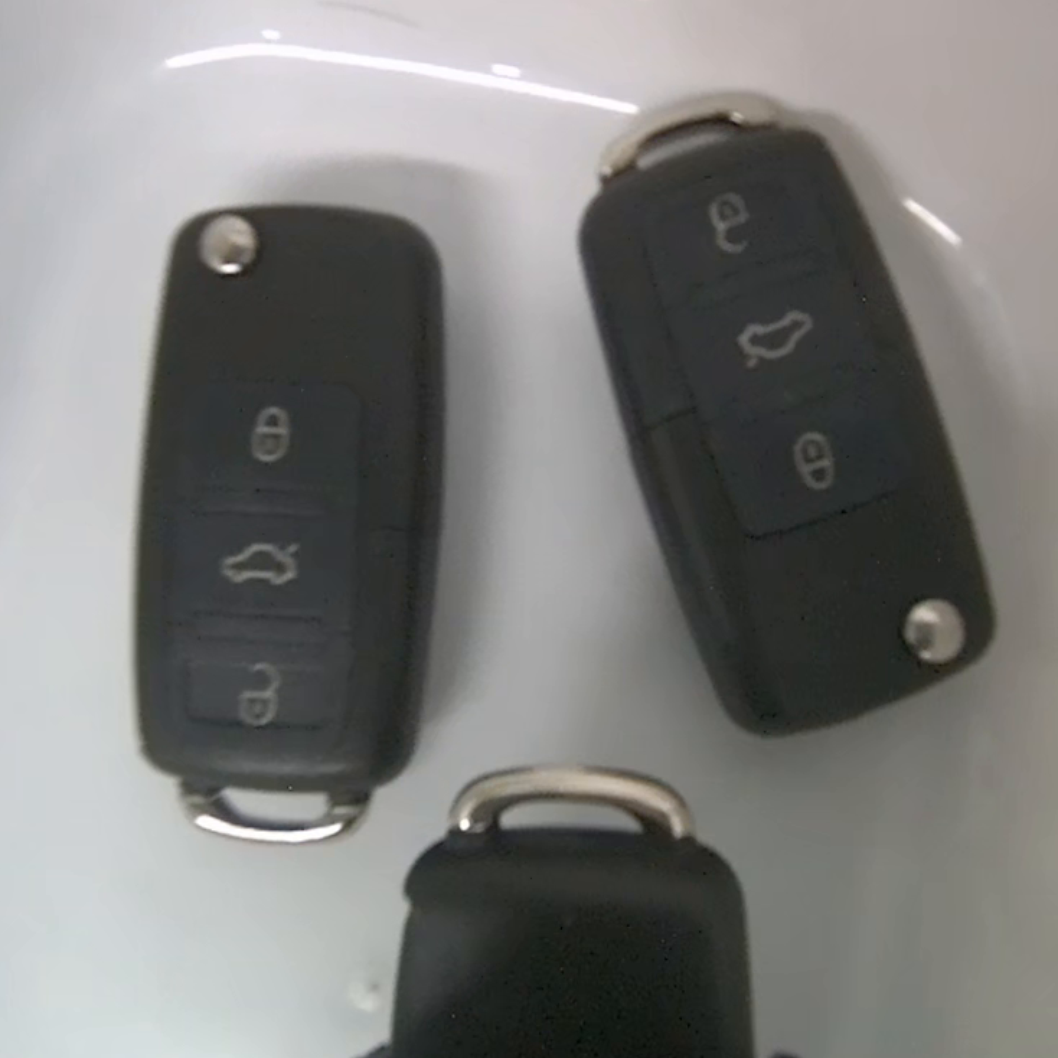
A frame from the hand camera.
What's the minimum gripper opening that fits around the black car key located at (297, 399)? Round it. 3 centimetres
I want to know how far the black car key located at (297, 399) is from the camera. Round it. 11 centimetres
